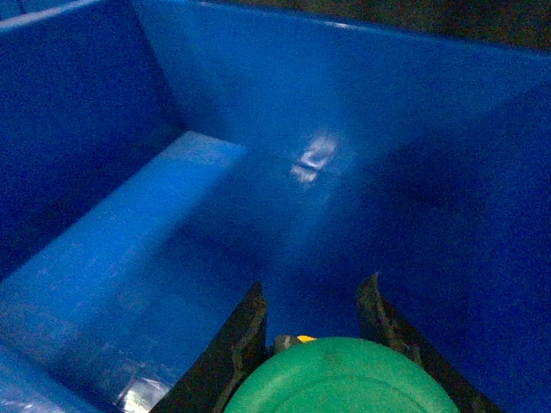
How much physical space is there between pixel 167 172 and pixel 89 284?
0.161 meters

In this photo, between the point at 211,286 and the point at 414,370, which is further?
the point at 211,286

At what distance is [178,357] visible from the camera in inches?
10.70

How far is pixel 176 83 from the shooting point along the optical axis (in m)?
0.442

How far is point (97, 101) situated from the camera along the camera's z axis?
0.395m

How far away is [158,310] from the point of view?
30.1 cm

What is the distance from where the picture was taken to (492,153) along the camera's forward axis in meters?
0.307

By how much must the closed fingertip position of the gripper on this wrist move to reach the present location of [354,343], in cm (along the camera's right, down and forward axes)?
(0.6, 0.4, -3.0)

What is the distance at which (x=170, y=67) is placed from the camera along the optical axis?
428 mm

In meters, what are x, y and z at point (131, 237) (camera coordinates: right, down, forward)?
(-0.153, 0.023, 0.356)

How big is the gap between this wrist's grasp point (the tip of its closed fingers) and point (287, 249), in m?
0.242

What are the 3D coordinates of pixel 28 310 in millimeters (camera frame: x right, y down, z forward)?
(-220, 83, 304)

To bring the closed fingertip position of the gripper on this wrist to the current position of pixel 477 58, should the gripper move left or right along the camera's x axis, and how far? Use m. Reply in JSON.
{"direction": "right", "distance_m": 0.145}

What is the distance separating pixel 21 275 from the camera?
12.90 inches

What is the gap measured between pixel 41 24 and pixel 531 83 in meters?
0.424

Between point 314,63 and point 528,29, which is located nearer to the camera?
point 528,29

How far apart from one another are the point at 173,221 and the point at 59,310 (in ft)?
0.423

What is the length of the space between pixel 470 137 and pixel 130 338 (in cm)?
34.0

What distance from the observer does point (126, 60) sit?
15.93 inches

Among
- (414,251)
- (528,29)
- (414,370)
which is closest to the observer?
(414,370)

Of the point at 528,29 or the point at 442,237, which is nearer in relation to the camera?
the point at 528,29

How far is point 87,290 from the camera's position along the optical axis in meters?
0.315

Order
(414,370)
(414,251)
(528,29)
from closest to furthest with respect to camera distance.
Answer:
1. (414,370)
2. (528,29)
3. (414,251)

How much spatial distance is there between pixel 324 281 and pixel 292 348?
0.250 metres

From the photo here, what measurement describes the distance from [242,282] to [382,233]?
0.485 feet

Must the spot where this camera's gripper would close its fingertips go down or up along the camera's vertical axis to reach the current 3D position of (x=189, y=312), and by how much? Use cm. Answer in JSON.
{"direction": "down", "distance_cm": 6.1}

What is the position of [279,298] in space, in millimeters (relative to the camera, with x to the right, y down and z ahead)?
(-1, 74, 306)
